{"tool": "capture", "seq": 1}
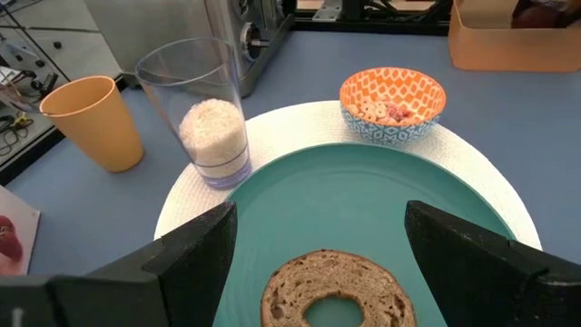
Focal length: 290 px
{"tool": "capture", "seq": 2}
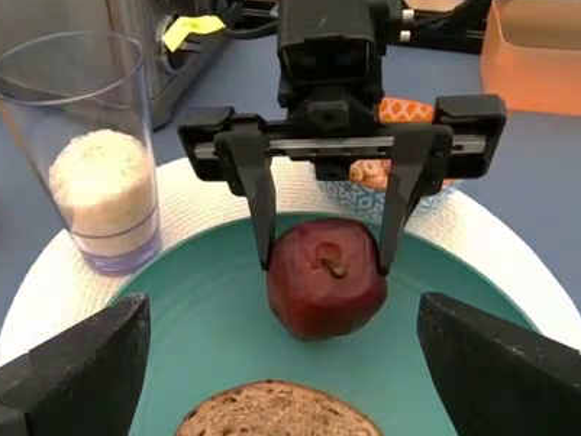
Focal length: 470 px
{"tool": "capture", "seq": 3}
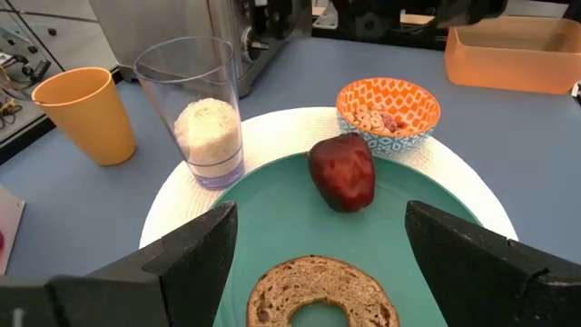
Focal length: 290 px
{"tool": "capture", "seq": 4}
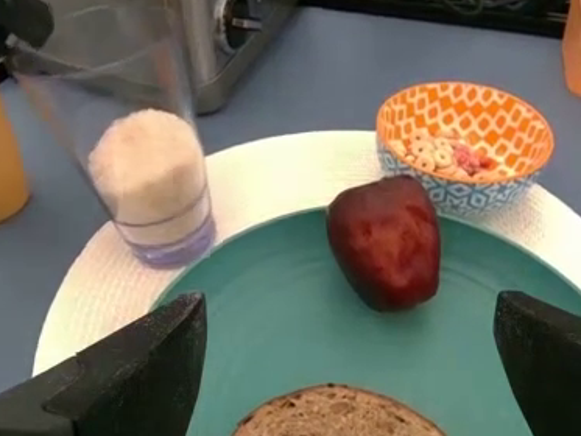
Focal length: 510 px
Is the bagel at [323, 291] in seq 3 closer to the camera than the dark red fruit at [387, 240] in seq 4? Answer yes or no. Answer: yes
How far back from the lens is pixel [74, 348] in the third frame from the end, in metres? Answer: 0.072
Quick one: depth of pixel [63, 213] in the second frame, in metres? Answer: 0.291
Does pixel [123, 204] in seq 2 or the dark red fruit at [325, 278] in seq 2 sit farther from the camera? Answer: pixel [123, 204] in seq 2
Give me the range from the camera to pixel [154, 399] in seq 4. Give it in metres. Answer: 0.079
